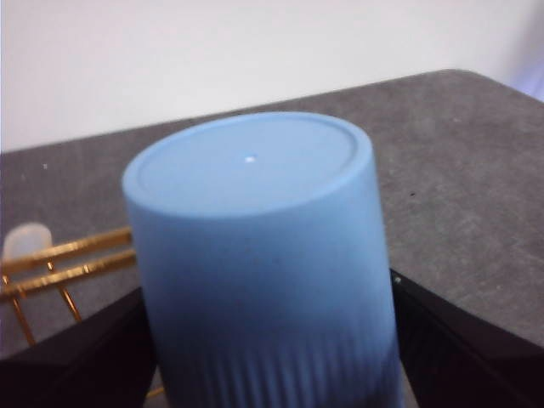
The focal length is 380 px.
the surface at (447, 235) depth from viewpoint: 41.3 centimeters
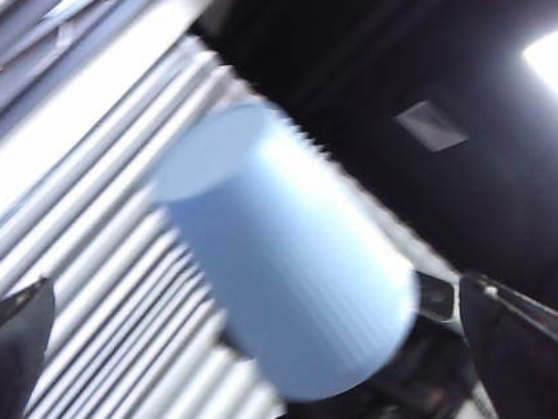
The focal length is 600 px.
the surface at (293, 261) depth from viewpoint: 23.3 centimeters
